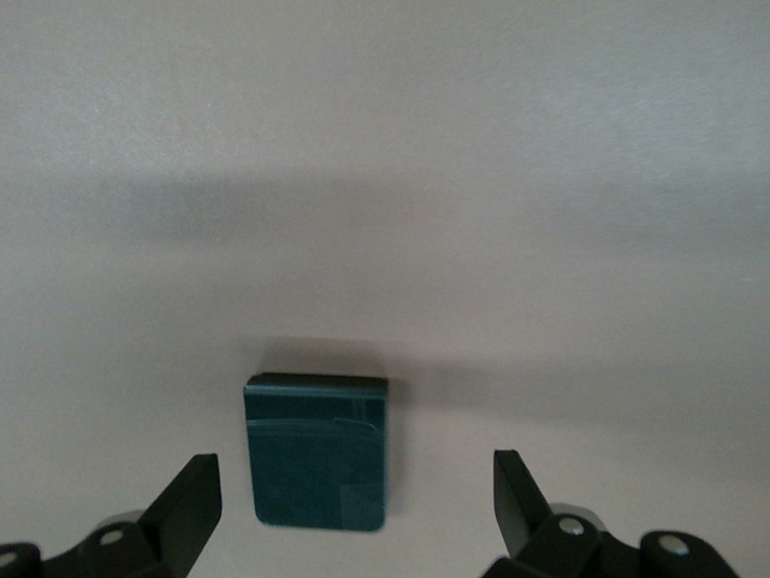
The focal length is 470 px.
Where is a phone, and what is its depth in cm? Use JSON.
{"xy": [315, 449], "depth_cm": 22.9}
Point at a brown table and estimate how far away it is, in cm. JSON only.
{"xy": [385, 181], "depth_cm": 21.2}
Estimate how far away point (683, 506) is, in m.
0.243
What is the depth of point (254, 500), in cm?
24.0
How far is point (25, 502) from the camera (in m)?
0.275
